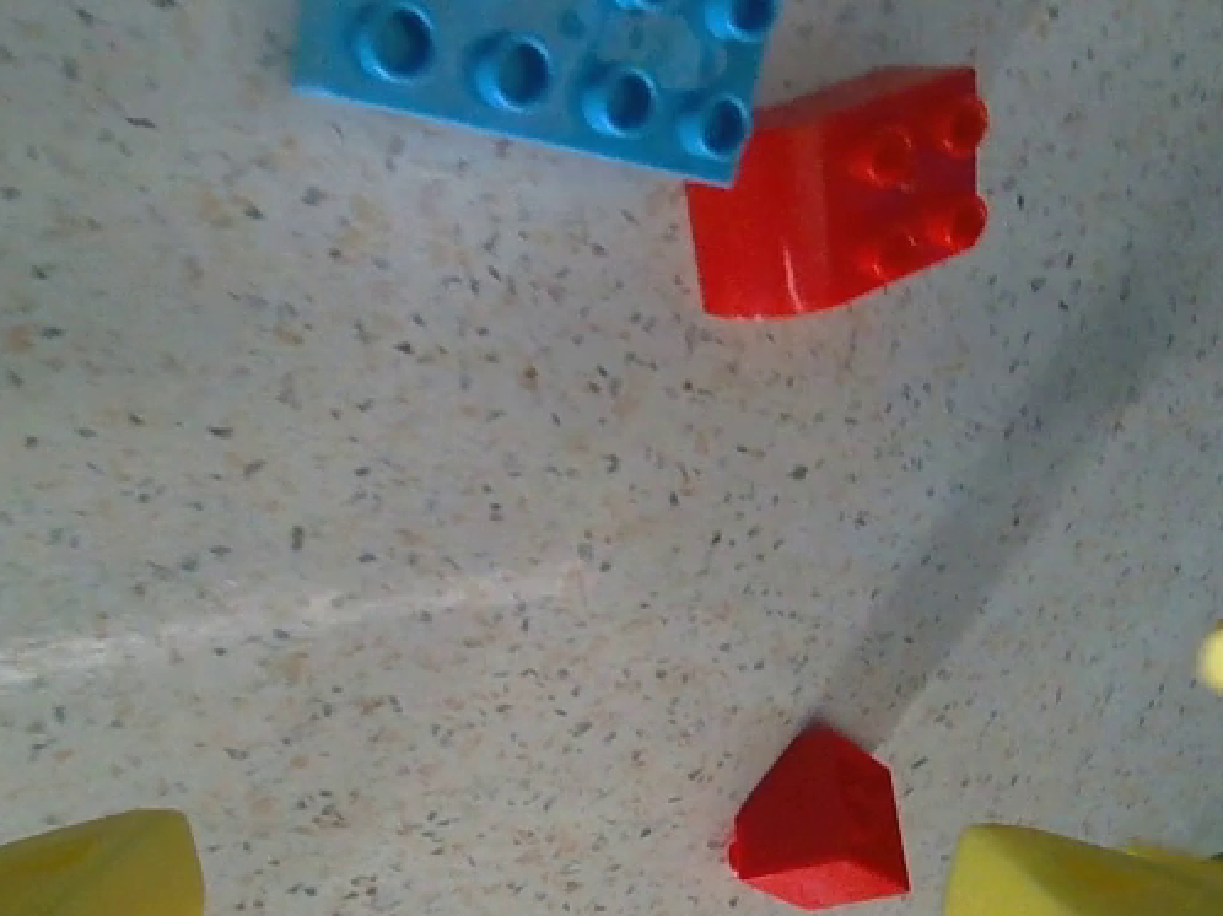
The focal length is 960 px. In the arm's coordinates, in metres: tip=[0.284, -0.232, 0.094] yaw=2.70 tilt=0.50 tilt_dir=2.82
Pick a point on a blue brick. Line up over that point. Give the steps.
Blue brick: pixel (539, 42)
Where the gripper would land: (337, 546)
Gap right in the image ≈ 0.025 m
Gap up in the image ≈ 0.075 m
Image right, in the arm's axes = (cos(yaw), sin(yaw)) = (cos(2.70), sin(2.70)) = (-0.904, 0.427)
Image up, in the arm's axes = (-sin(yaw), cos(yaw)) = (-0.427, -0.904)
Move = gap right × image right + gap up × image up = 0.025 × (-0.904, 0.427) + 0.075 × (-0.427, -0.904) = (-0.055, -0.057) m
Target = tip + move = (0.284, -0.232) + (-0.055, -0.057) = (0.229, -0.289) m
Distance to move = √((-0.055)² + (-0.057)²) = 0.079 m
Lined up to begin with (within 0.02 m)? 0.079 ≥ 0.02, so no
